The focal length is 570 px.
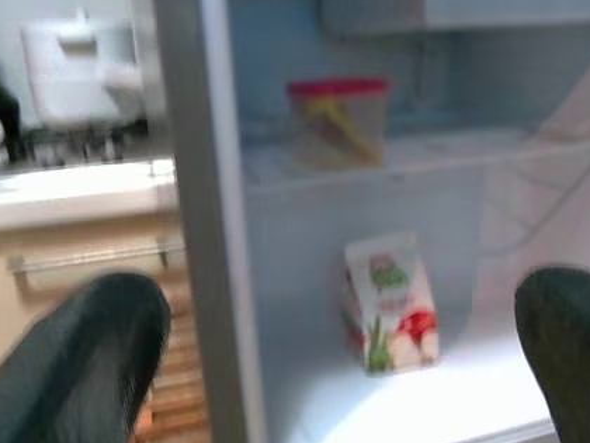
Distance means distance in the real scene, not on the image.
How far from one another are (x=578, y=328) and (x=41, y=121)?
1.045 meters

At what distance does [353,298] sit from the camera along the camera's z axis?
504 millimetres

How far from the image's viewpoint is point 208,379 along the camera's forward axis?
1.134 feet

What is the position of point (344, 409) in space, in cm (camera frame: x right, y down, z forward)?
(4.0, 15.2, 45.3)

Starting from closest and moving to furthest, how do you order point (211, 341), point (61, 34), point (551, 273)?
point (551, 273) < point (211, 341) < point (61, 34)

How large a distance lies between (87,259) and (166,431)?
32.2 cm

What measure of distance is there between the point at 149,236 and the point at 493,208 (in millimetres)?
431

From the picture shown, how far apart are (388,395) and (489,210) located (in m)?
0.239

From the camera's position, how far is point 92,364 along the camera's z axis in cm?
7.1

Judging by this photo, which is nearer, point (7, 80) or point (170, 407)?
point (170, 407)

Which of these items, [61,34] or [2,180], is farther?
[61,34]

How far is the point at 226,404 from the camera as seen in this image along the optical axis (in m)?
0.355

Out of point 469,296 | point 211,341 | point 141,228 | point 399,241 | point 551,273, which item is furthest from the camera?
point 141,228

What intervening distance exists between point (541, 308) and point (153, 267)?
0.717 meters

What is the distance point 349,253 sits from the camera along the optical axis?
1.650 ft

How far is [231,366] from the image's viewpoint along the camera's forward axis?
13.65 inches

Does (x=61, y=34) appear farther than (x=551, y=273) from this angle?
Yes

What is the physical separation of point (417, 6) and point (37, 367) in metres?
0.413

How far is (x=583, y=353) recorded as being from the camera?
0.080 m

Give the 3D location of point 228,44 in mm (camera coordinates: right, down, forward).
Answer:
(-33, -87, 285)

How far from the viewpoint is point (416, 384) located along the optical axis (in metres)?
0.478

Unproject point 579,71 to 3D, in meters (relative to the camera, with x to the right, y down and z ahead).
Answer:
(0.257, -0.136, 0.518)

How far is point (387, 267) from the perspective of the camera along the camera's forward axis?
499 mm
